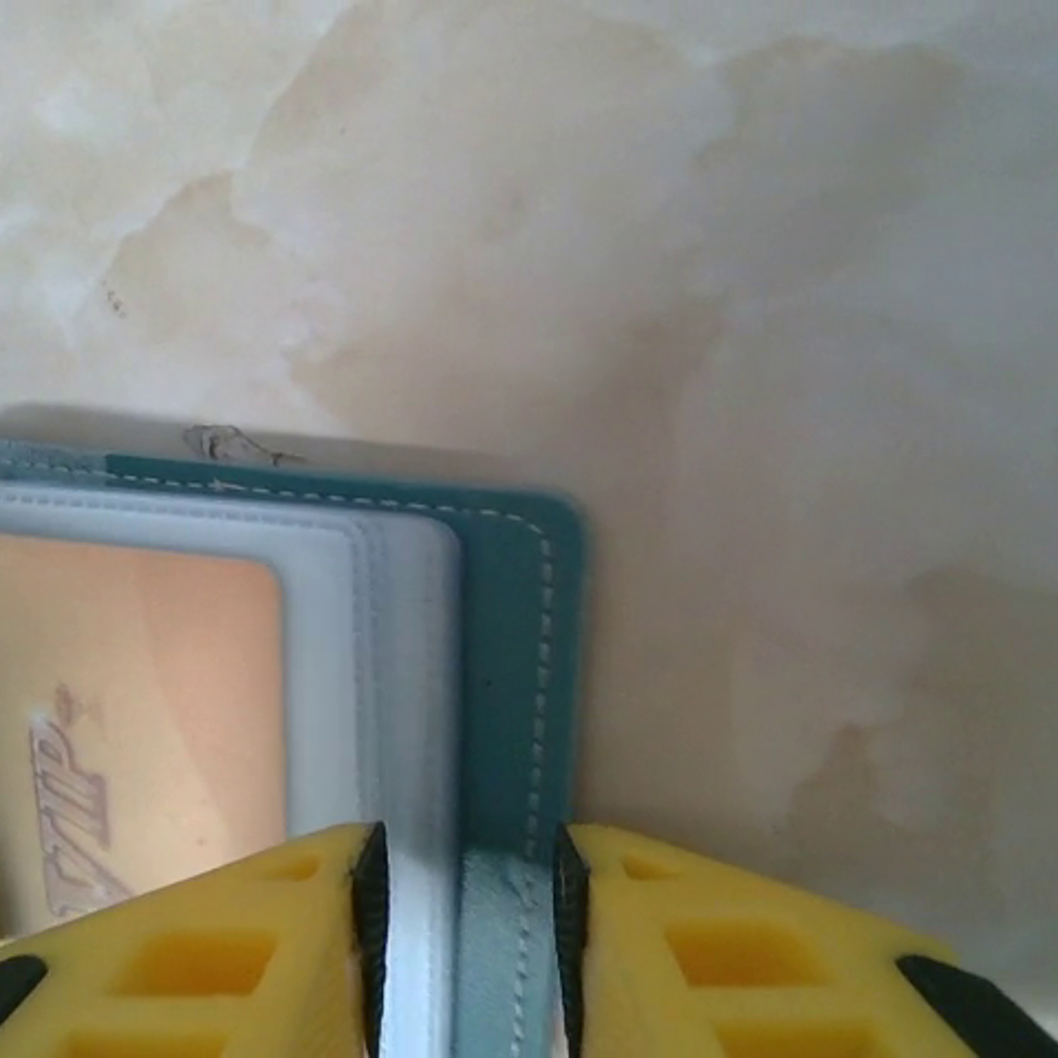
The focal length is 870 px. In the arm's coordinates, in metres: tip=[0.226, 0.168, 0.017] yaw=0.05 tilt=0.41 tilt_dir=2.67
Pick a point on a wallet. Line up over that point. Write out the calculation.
Wallet: pixel (430, 710)
Where the gripper would land: (486, 844)
Offset right in the picture: about -0.005 m
Offset up in the picture: about 0.016 m
Picture right, in the arm's axes = (cos(yaw), sin(yaw)) = (cos(0.05), sin(0.05)) = (0.999, 0.050)
Picture up, in the arm's axes = (-sin(yaw), cos(yaw)) = (-0.050, 0.999)
Move = offset right * picture right + offset up * picture up = -0.005 * (0.999, 0.050) + 0.016 * (-0.050, 0.999) = (-0.006, 0.016) m
New position = tip + move = (0.226, 0.168) + (-0.006, 0.016) = (0.220, 0.184) m
Length of the move = sqrt((-0.006)^2 + 0.016^2) = 0.017 m
Lined up before the move (within 0.02 m)? 0.017 < 0.02, so yes
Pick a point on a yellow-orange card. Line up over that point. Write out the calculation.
Yellow-orange card: pixel (78, 695)
Where the gripper would land: (486, 844)
Offset right in the picture: about -0.047 m
Offset up in the picture: about 0.014 m
Picture right, in the arm's axes = (cos(yaw), sin(yaw)) = (cos(0.05), sin(0.05)) = (0.999, 0.050)
Picture up, in the arm's axes = (-sin(yaw), cos(yaw)) = (-0.050, 0.999)
Move = offset right * picture right + offset up * picture up = -0.047 * (0.999, 0.050) + 0.014 * (-0.050, 0.999) = (-0.048, 0.012) m
New position = tip + move = (0.226, 0.168) + (-0.048, 0.012) = (0.178, 0.180) m
Length of the move = sqrt((-0.048)^2 + 0.012^2) = 0.049 m
Lined up before the move (within 0.02 m)? 0.049 >= 0.02, so no
